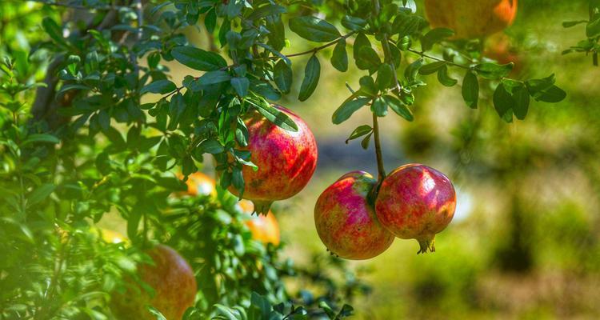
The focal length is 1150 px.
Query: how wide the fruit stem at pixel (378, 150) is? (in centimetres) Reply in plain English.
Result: The fruit stem at pixel (378, 150): about 0.5 centimeters.
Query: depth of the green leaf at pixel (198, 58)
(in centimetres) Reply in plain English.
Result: I'd estimate 102.5 centimeters.
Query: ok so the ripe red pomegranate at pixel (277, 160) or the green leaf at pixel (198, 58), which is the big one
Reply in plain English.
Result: The ripe red pomegranate wins.
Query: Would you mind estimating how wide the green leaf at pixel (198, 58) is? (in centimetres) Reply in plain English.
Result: Approximately 1.9 centimeters.
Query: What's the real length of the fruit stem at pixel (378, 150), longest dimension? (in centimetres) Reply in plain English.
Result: Roughly 6.9 centimeters at its longest.
